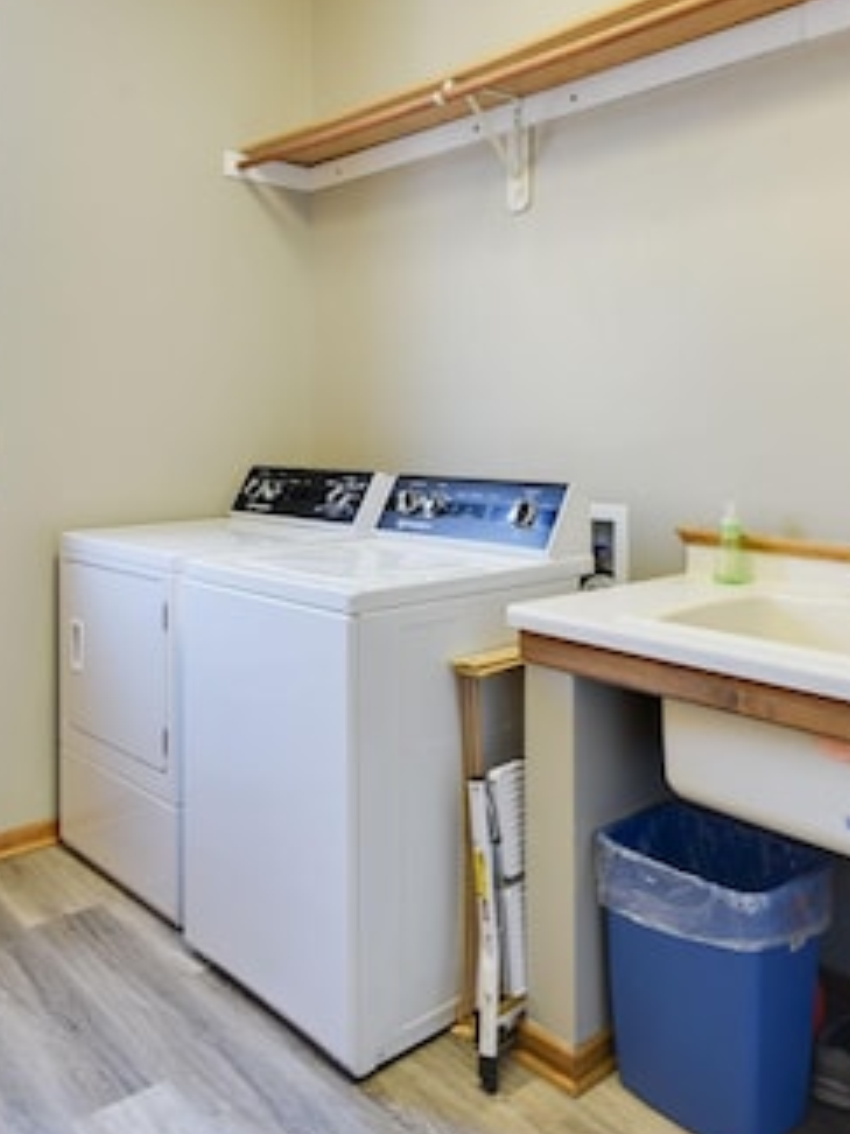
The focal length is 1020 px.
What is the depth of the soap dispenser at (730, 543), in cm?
206.2
